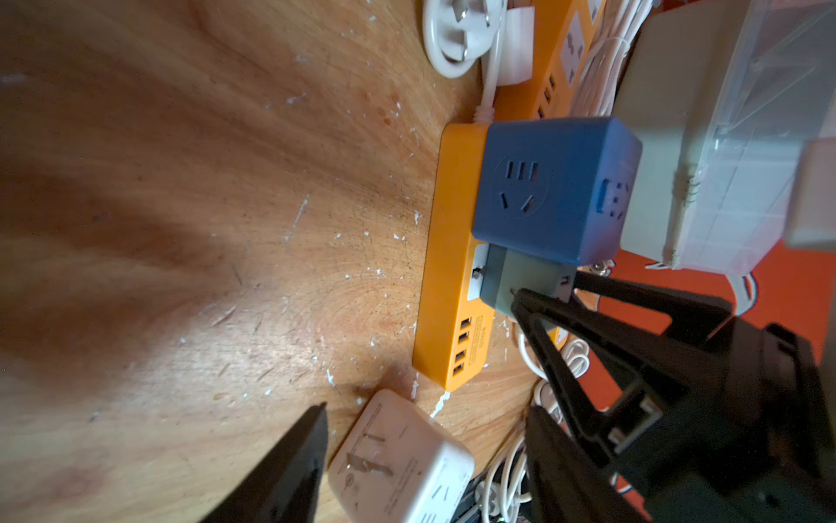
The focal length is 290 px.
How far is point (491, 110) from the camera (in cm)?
18.6
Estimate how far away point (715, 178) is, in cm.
34.4
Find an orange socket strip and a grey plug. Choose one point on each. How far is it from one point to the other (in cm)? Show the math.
Orange socket strip: at (447, 272), depth: about 18.2 cm
Grey plug: at (520, 281), depth: about 17.0 cm
Difference across the image: about 4.1 cm
Depth difference = 18.2 - 17.0 = 1.2 cm
Distance = sqrt(difference across the image^2 + depth difference^2) = sqrt(4.1^2 + 1.2^2) = 4.3 cm
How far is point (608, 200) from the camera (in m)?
0.132
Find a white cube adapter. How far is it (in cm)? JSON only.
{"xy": [398, 457], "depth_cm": 15.5}
